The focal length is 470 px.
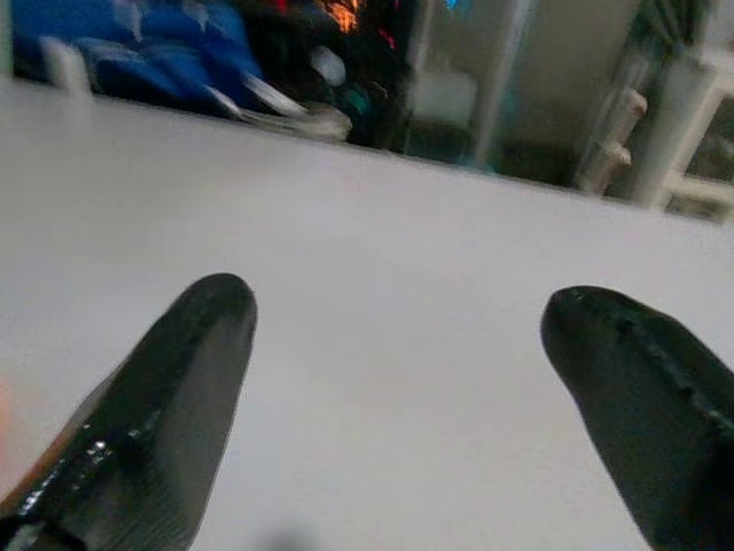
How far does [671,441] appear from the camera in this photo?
0.219 feet

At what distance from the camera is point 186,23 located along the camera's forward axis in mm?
637

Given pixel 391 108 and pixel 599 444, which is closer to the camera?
pixel 599 444

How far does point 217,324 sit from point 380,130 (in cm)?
75.2

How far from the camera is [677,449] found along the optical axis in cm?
6.6

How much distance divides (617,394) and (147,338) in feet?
0.258

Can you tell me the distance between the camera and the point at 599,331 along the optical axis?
0.084m

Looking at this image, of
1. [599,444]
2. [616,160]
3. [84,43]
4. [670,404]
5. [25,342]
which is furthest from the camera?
[616,160]

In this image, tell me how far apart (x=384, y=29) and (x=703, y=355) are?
1.110m

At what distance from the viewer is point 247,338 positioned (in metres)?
0.098

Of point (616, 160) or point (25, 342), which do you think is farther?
point (616, 160)

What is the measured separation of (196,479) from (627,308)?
0.077 metres

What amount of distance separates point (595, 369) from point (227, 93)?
0.693 meters

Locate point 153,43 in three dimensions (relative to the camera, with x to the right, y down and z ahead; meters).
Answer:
(-0.288, -0.306, 0.628)

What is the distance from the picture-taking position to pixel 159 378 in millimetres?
64

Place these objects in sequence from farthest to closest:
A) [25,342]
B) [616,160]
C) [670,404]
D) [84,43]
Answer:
[616,160] → [84,43] → [25,342] → [670,404]

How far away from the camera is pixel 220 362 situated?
8.1 centimetres

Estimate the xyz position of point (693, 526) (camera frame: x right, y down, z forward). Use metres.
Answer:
(0.045, 0.035, 0.064)

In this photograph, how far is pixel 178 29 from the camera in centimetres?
63.2

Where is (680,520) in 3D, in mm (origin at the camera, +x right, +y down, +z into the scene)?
(44, 35, 66)

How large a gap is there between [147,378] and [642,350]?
0.240ft

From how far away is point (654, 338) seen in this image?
0.238 ft

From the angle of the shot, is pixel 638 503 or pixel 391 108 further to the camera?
pixel 391 108
